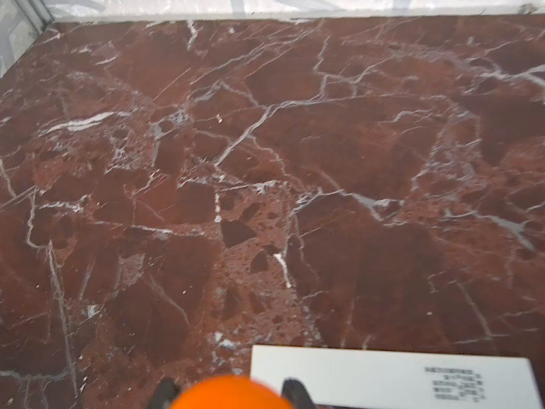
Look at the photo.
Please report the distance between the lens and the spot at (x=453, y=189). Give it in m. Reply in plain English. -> Its depth is about 0.295 metres.
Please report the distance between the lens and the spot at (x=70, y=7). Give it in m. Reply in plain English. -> Its depth is about 0.600 metres.
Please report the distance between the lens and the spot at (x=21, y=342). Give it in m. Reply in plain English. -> Its depth is about 0.291 metres.
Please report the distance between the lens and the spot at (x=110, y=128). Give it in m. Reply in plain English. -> Its depth is about 0.409 metres.
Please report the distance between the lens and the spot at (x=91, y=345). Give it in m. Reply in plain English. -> Its depth is about 0.281 metres.
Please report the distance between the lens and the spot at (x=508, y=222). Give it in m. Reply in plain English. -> Its depth is about 0.275 metres.
